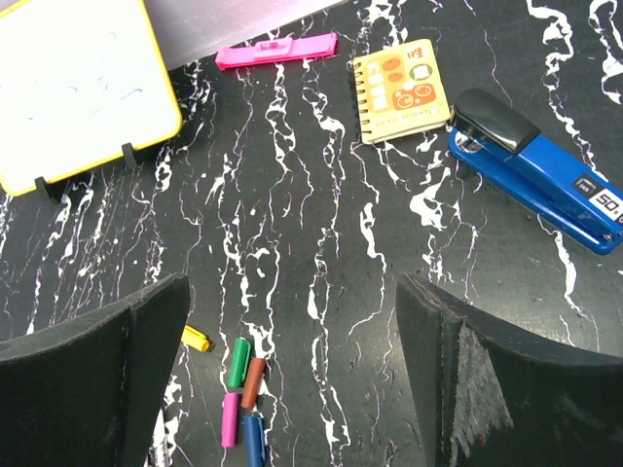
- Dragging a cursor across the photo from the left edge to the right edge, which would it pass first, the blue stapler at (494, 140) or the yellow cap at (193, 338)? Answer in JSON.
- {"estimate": "the yellow cap"}
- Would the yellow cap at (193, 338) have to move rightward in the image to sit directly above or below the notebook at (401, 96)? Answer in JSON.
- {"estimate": "yes"}
